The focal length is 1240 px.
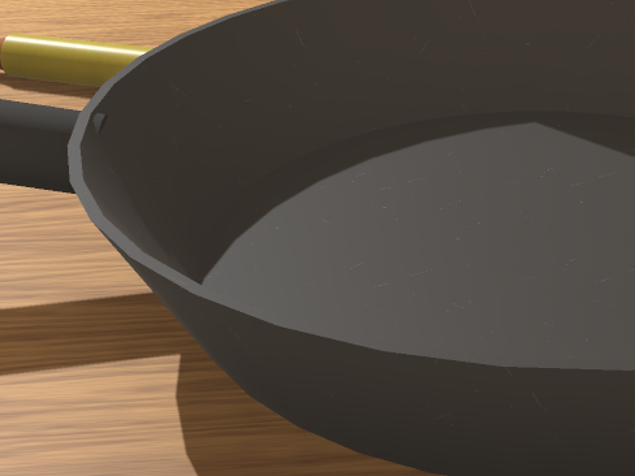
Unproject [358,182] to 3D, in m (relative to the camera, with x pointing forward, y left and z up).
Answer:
(0.370, -0.012, 0.016)

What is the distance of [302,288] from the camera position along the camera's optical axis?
317 mm

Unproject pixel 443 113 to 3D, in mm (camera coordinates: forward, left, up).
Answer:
(410, -42, 41)

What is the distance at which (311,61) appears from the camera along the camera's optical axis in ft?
1.302

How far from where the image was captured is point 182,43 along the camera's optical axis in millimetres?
368

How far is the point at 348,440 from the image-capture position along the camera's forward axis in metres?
0.259

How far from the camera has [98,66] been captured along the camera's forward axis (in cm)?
45.2

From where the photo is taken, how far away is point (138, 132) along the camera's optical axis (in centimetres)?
33.7

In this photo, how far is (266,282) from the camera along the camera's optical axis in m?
0.320

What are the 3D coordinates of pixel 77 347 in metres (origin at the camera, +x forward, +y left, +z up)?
(0.305, 0.058, -0.027)

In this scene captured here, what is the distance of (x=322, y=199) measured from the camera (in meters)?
0.361

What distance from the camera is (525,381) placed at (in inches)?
8.34
